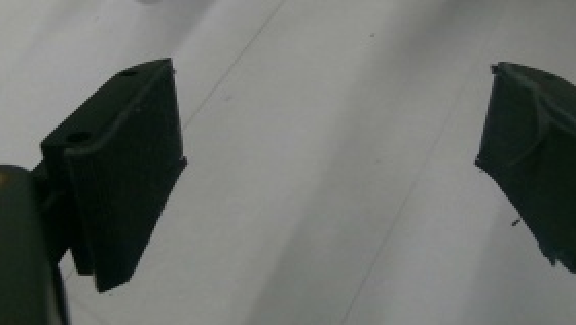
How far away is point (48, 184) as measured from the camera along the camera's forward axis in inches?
3.04

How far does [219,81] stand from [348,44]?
0.059m

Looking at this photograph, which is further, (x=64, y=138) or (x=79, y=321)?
(x=79, y=321)

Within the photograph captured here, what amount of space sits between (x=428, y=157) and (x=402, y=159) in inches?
0.40

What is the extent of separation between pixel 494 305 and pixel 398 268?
0.107 ft

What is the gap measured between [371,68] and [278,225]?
7.7cm

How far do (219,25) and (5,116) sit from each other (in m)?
0.103

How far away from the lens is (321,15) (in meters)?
0.202

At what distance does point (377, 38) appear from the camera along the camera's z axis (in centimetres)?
19.3

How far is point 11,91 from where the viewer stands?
20.5 centimetres

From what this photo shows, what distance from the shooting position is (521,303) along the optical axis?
14.5 cm

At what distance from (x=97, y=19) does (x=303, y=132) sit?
12.1cm

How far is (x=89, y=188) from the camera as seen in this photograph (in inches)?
3.01

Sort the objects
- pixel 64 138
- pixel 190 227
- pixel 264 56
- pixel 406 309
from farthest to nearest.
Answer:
pixel 264 56, pixel 190 227, pixel 406 309, pixel 64 138

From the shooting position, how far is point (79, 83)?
0.664ft

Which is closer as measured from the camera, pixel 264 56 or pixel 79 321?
pixel 79 321

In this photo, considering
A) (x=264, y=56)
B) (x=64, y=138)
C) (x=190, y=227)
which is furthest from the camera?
(x=264, y=56)

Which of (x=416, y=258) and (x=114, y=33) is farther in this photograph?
(x=114, y=33)

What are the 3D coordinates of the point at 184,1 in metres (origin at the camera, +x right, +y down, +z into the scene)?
(-0.051, -0.079, 0.214)

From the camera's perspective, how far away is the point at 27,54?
213mm

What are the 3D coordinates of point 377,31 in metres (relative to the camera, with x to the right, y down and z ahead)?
(0.040, -0.058, 0.195)

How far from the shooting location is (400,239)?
15.8cm

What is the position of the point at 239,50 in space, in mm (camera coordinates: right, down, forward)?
(-22, -51, 199)
